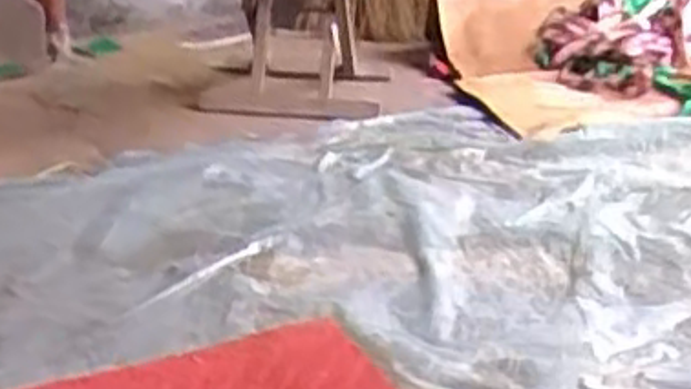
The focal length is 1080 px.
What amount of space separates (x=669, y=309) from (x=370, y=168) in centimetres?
47.4

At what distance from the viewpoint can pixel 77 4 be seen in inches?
75.42

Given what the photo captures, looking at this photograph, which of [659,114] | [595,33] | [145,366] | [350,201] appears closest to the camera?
[145,366]

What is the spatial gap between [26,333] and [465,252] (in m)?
0.503

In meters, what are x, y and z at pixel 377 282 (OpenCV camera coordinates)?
(0.035, 0.097, 1.196)

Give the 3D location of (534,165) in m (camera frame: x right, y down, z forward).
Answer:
(0.258, -0.040, 1.495)

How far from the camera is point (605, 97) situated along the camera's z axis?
5.731ft

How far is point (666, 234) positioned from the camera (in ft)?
4.327

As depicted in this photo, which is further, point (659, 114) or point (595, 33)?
point (595, 33)

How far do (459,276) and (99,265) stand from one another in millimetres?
409

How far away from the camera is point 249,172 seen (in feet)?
4.898

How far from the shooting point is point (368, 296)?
117.0 centimetres

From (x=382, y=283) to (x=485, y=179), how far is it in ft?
1.179

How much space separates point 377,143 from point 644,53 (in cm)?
54.2

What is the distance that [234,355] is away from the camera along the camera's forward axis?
41.35 inches

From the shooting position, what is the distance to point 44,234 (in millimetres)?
1307

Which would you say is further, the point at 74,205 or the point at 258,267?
the point at 74,205

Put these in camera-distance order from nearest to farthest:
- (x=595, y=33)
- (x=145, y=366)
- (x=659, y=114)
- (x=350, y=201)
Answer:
(x=145, y=366) < (x=350, y=201) < (x=659, y=114) < (x=595, y=33)

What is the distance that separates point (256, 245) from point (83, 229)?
0.239m

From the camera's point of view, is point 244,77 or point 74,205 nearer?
point 74,205

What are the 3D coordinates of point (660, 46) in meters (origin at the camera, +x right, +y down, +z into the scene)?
(0.525, -0.247, 1.837)

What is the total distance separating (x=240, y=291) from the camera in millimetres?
1167

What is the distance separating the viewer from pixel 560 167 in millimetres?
1507
